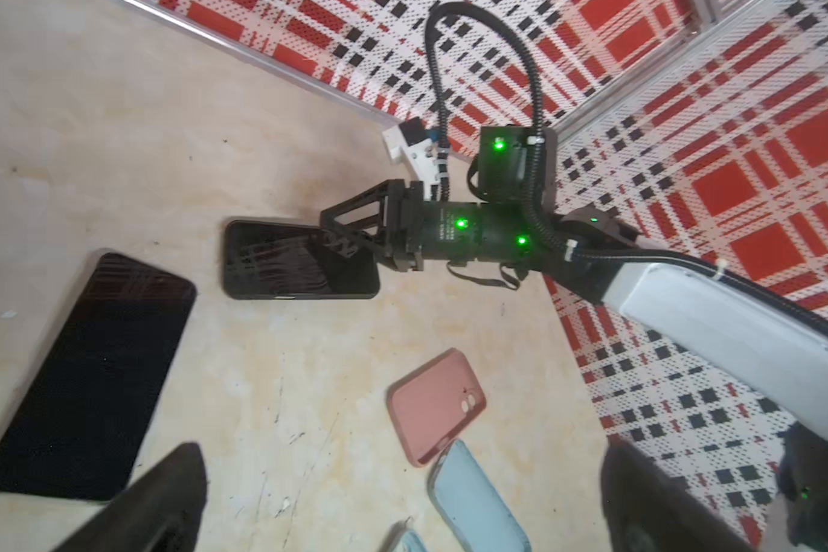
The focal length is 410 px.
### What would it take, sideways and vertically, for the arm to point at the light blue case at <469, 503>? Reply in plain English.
Move 7.2 centimetres to the right and 34.2 centimetres down.

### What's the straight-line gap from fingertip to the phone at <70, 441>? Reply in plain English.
About 25.5 centimetres straight-line.

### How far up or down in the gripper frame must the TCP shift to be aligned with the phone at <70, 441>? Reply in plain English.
The gripper's vertical error to the phone at <70, 441>, expressed in its own frame, is 12.3 centimetres down.

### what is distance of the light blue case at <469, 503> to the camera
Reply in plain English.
43.0 centimetres, roughly.

